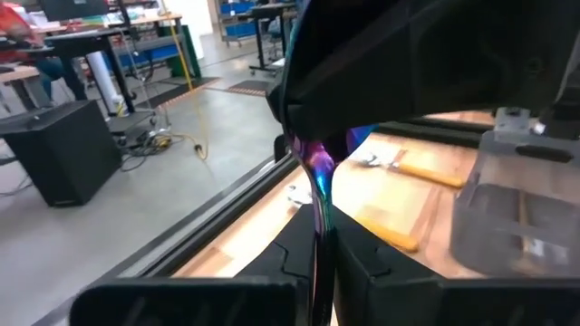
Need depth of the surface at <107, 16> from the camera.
2.85 meters
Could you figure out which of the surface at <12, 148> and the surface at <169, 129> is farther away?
The surface at <169, 129>
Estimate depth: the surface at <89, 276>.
1.45 meters
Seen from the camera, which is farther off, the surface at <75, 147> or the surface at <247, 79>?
The surface at <247, 79>
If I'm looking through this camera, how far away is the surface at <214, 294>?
0.03 meters
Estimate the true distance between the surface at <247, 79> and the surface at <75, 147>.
2.84 meters
